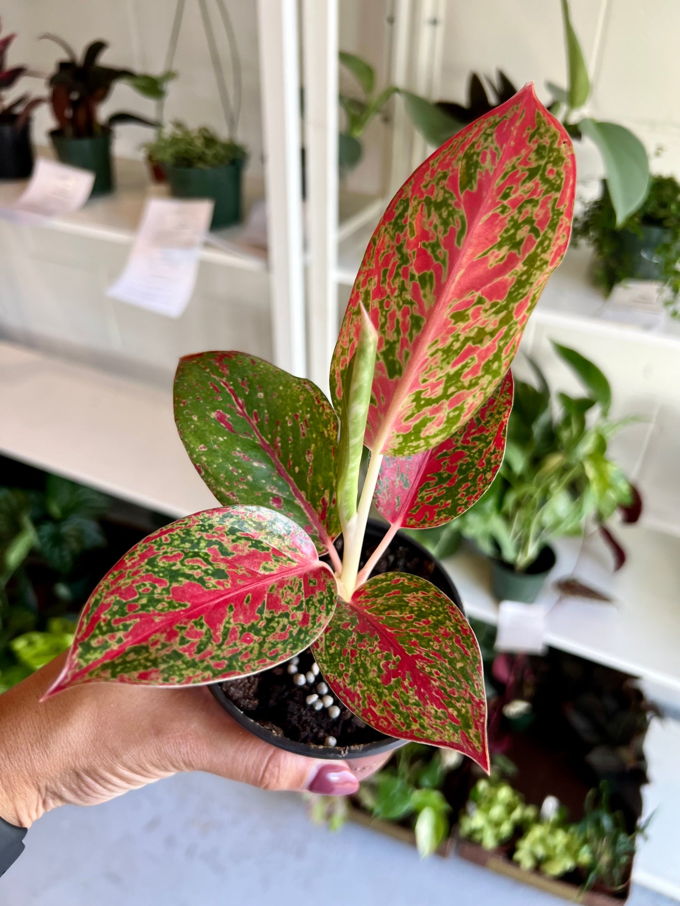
Judging by the image, how wide do you think the green and red leaf at pixel 458,272 is? Round it.

0.07 m

0.1 m: is the white price tag at pixel 164,256 wider than that? (yes/no)

no

Estimate the physical length of the green and red leaf at pixel 458,272 from the picture. Round it.

0.15 m

Please report the distance between the lens and the white price tag at pixel 164,256. Round it.

0.76 m

